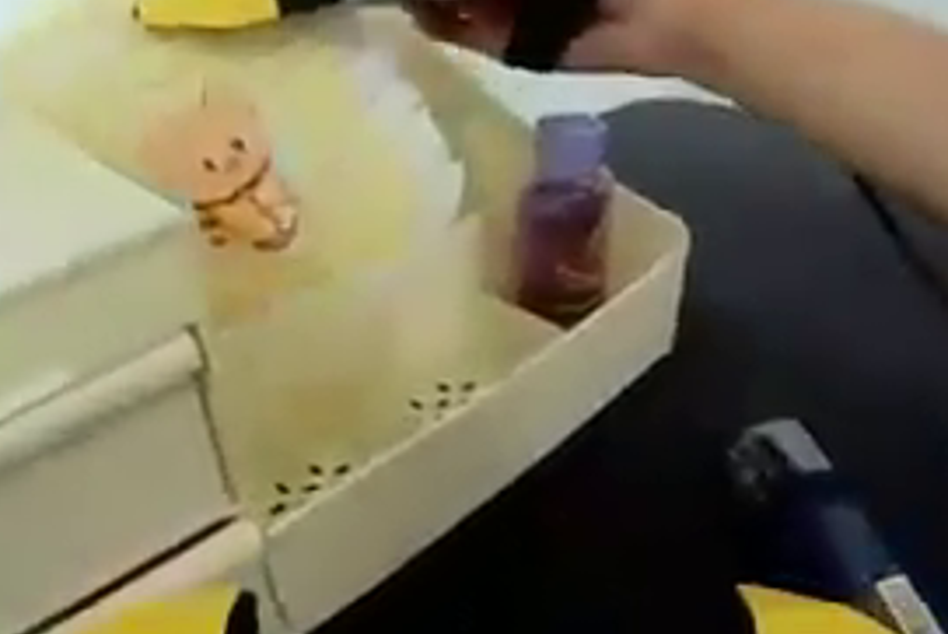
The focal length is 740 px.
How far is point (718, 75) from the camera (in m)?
0.27
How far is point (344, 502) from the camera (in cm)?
20.1
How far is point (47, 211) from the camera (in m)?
0.14
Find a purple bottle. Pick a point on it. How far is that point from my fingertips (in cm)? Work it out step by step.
Where the fingertips would meet: pixel (461, 555), depth ≈ 12.4 cm
Purple bottle: pixel (571, 194), depth ≈ 28.8 cm
Ahead = object depth − fingertip depth = 28.8 − 12.4 = 16.4 cm
Right of the fingertips ≈ 4.0 cm
Down from the fingertips ≈ -8.0 cm
Total distance = √(ahead² + right² + down²) = √(16.4² + 4.0² + (-8.0)²) = 18.7 cm
